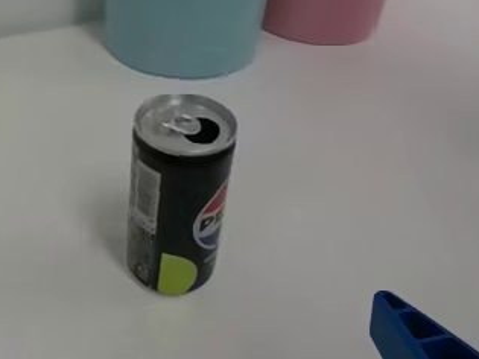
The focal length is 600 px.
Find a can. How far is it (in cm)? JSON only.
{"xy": [181, 162], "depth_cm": 28.5}
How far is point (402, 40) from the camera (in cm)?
62.7
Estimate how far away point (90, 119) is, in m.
0.485
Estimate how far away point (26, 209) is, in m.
0.397
